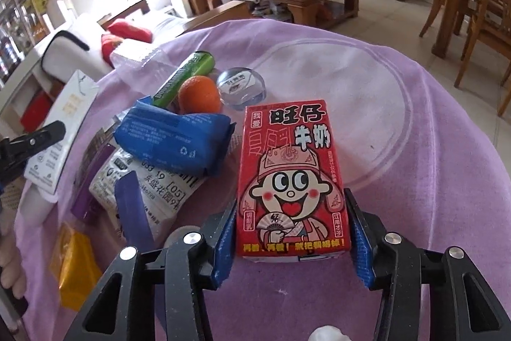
Q: What would you say the width of the red milk carton @ (291,201) is? No need to be exact.
A: 2 inches
Q: Depth reading at the red milk carton @ (291,201)? No need to be exact.
A: 4 inches
